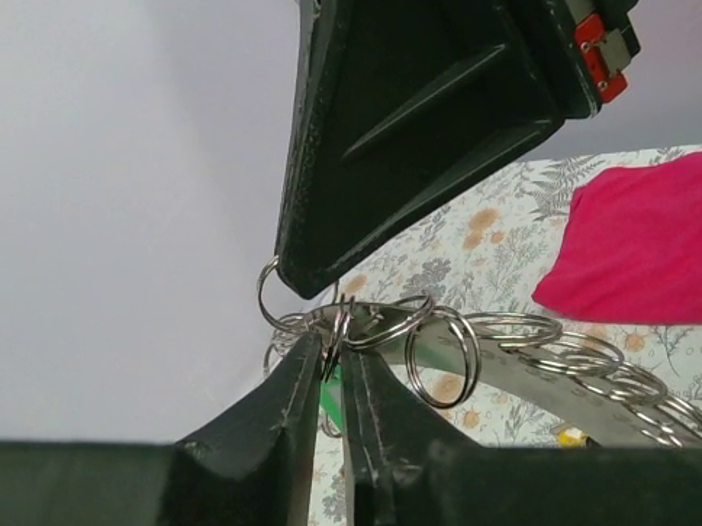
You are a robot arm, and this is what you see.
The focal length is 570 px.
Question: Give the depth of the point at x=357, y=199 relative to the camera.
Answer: about 5.6 inches

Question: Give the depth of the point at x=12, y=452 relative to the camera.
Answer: about 1.3 inches

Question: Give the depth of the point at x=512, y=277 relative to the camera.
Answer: about 26.9 inches

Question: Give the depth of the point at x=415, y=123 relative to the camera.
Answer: about 5.5 inches

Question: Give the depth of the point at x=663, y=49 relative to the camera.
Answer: about 25.4 inches

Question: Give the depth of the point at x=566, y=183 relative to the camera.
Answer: about 29.3 inches

